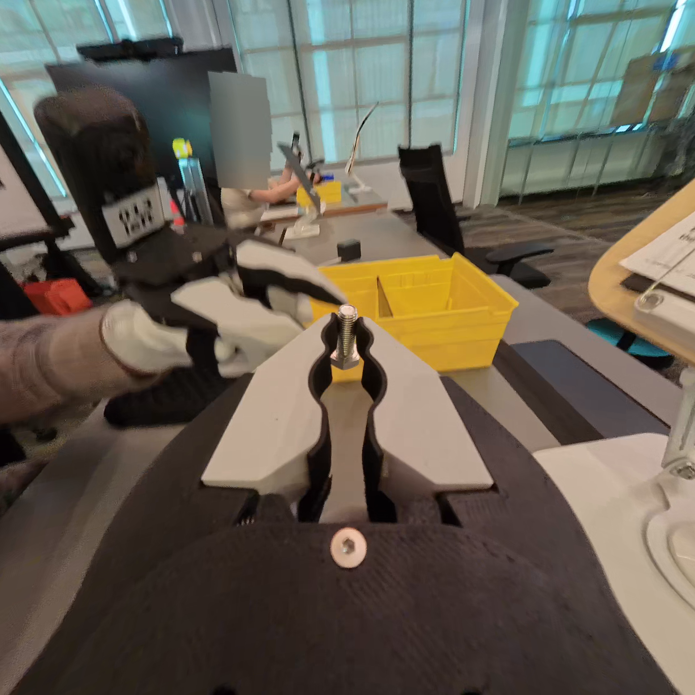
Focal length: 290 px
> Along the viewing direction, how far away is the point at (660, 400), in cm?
33.8 cm
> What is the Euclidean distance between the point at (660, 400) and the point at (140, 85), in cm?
418.4 cm
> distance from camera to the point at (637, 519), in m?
0.236 m
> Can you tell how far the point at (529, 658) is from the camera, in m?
0.039 m
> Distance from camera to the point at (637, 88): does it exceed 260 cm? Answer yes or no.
yes
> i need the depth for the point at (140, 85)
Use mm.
2747 mm
